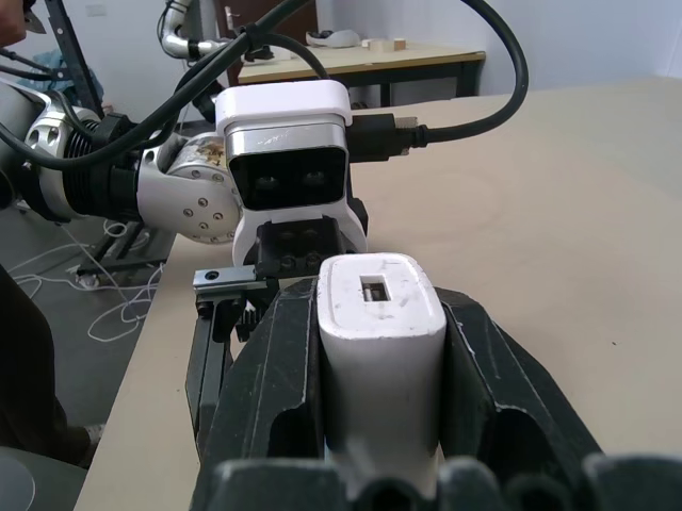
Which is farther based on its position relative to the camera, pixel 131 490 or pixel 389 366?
pixel 131 490

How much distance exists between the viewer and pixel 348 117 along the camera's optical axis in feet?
0.50

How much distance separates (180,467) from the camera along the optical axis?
16.4cm

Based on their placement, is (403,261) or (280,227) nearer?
(403,261)

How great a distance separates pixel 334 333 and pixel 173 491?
0.433 ft

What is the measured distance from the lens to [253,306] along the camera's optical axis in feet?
0.56

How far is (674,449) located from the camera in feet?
0.54

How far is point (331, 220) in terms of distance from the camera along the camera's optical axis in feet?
0.62

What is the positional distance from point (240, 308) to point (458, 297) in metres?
0.10

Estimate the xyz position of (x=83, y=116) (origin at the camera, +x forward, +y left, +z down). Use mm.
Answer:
(258, 155, -85)

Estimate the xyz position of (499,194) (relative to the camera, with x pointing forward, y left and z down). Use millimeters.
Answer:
(384, -150, -55)

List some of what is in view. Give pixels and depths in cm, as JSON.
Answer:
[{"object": "single white charger", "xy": [376, 319], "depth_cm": 7.1}]

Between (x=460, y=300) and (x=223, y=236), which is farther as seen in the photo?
(x=223, y=236)

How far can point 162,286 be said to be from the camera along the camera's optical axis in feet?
0.95

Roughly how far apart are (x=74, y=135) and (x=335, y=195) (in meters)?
0.17

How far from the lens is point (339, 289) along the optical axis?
0.08 metres

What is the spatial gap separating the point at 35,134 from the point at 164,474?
20.6 centimetres

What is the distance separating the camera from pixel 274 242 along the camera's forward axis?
17.7cm
